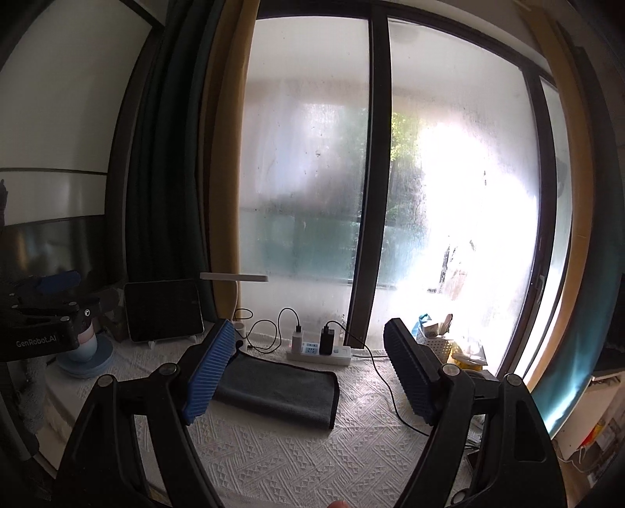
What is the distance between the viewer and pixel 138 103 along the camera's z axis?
541mm

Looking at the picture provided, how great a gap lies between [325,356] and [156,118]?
939 mm

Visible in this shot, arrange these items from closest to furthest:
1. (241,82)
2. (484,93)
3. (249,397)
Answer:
(249,397), (241,82), (484,93)

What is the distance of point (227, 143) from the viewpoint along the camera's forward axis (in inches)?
23.77

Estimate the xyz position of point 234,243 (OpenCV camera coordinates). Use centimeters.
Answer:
(-21.6, -4.1, 69.0)

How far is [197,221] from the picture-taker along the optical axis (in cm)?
65.8

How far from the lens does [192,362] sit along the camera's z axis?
0.081m

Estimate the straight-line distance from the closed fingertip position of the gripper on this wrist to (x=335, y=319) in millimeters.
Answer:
784

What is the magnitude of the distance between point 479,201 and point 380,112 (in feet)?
1.561

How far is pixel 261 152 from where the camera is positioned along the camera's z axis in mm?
783

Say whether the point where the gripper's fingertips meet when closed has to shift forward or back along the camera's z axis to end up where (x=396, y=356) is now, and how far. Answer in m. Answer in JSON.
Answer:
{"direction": "back", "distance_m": 0.033}

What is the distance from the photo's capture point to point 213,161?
0.625 meters

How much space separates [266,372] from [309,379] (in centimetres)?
11.3

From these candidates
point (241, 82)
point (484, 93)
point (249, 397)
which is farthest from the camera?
point (484, 93)

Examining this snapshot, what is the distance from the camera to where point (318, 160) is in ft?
2.524

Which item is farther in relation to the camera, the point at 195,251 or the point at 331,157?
the point at 331,157

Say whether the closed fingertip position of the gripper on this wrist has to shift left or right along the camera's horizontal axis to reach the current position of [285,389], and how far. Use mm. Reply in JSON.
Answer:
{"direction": "left", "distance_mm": 55}

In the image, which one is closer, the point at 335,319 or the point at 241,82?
the point at 241,82

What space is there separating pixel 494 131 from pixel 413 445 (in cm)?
105.9

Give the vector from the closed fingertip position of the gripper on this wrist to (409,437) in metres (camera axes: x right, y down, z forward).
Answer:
(0.213, 0.341, 0.240)

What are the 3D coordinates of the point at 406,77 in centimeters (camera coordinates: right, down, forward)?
(36.1, -66.5, 65.3)

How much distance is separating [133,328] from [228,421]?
40.3 cm

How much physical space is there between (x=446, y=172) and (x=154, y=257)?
3.513 feet

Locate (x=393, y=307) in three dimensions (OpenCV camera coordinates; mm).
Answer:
(305, 179, 814)

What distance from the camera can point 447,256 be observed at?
757 millimetres

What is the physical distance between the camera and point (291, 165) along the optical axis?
0.782m

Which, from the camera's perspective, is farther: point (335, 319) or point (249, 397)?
point (335, 319)
